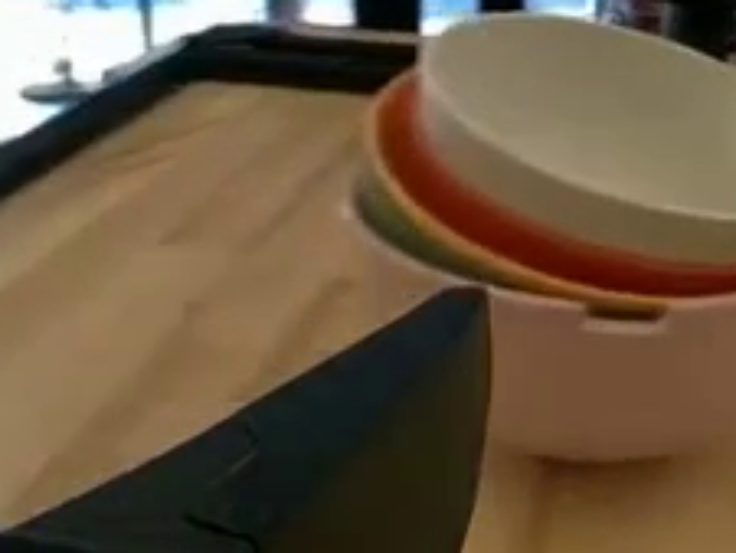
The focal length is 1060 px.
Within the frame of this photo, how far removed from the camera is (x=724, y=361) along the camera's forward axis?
314 millimetres

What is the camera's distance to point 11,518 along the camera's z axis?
1.276 ft

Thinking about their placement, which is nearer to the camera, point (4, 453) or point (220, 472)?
point (220, 472)

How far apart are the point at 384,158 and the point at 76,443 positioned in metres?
0.163

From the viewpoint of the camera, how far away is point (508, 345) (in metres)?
0.319

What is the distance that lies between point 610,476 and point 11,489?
203mm

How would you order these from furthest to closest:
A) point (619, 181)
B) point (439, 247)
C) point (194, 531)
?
1. point (619, 181)
2. point (439, 247)
3. point (194, 531)

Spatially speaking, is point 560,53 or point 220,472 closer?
point 220,472

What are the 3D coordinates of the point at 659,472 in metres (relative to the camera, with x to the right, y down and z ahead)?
(0.107, 0.073, 0.386)

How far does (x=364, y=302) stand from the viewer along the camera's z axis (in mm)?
511

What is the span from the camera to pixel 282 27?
3.001 feet

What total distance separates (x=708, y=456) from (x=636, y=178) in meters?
0.109

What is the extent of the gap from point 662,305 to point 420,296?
7.3cm

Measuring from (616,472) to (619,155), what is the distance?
119 mm

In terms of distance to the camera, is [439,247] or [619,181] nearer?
[439,247]

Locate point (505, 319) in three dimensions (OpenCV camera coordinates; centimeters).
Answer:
(4.1, 1.3, 31.4)

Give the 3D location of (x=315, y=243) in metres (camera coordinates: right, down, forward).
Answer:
(-0.024, -0.018, 0.573)

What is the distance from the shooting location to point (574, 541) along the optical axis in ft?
1.168

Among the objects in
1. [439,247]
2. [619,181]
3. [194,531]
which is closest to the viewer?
[194,531]

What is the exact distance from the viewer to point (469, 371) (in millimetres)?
95

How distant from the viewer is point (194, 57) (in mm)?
843

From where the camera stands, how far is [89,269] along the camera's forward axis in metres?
0.553

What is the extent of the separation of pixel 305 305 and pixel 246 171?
181 mm
